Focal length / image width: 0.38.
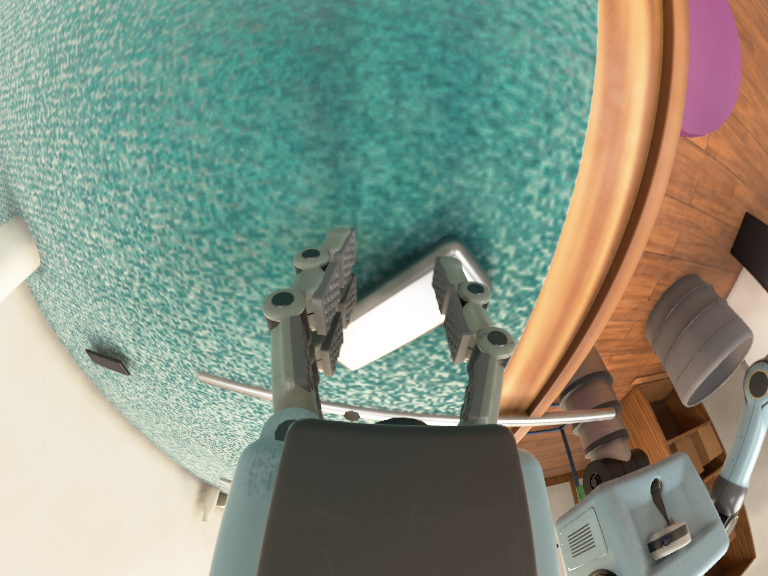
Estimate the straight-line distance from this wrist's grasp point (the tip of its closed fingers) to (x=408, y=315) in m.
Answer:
0.045

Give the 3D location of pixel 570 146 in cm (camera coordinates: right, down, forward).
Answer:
(10.4, -7.9, 12.5)

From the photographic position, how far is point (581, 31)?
0.276 ft

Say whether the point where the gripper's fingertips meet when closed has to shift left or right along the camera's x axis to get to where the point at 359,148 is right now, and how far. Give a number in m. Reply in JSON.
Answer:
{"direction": "left", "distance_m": 0.018}

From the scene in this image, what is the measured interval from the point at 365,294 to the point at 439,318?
1.97 inches

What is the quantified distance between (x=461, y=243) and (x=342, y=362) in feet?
0.408

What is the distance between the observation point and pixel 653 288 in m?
1.050

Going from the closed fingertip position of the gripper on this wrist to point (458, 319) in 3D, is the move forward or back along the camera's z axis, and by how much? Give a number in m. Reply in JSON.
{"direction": "back", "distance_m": 0.038}

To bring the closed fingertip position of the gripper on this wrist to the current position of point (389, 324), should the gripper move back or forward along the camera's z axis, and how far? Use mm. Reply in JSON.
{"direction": "forward", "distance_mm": 43}

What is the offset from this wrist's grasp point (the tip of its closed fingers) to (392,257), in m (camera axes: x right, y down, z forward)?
(0.000, -0.013, 0.029)

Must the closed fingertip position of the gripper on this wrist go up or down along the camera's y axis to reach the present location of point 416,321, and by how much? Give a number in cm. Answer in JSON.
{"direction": "down", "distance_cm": 2.7}

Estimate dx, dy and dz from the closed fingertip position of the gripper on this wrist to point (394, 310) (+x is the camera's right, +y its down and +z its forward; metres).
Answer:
(0.001, 0.020, 0.036)

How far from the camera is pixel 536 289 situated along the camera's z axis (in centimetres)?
18.4

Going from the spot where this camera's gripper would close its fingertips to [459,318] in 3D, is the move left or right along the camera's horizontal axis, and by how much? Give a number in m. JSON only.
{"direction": "right", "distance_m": 0.024}

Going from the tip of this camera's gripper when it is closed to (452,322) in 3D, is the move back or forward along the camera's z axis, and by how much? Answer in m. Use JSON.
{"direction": "back", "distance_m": 0.031}

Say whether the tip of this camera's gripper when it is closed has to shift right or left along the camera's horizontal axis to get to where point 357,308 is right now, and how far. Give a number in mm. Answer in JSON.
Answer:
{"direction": "left", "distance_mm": 22}

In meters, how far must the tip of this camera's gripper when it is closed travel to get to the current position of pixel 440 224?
0.043

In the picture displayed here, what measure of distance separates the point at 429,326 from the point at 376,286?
0.144 ft

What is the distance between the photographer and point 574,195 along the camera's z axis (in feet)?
0.500

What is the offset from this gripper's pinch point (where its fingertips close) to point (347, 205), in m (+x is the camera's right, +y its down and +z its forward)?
(-0.026, -0.040, 0.011)
